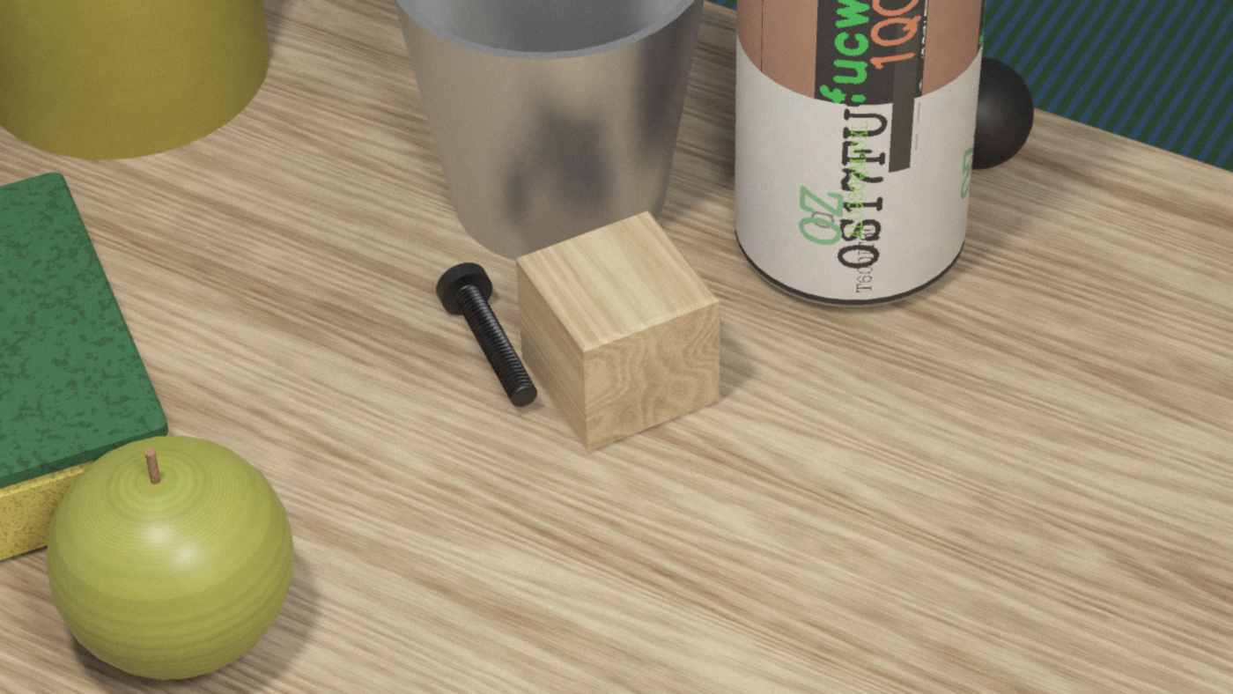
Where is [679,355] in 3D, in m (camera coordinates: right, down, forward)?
(0.017, 0.002, 0.761)

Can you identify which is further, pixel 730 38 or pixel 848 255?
pixel 730 38

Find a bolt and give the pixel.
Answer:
[471,302]

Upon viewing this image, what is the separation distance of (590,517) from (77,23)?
0.21 meters

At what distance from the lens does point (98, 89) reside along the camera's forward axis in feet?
2.75

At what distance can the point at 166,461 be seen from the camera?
696mm

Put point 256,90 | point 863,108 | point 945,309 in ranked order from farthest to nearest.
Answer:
point 256,90 → point 945,309 → point 863,108

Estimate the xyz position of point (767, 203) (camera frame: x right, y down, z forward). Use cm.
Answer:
(4.1, -3.9, 78.9)

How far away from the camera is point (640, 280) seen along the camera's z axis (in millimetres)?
759

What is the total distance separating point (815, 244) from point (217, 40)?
19.2 cm

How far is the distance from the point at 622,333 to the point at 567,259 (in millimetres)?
31

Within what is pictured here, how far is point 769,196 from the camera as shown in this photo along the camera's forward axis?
786 mm

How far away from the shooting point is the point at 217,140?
2.833ft

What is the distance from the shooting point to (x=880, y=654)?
71.9 cm

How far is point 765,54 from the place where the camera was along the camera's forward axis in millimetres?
754

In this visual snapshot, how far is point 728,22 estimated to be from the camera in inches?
35.36

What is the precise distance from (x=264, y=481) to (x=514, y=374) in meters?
0.09
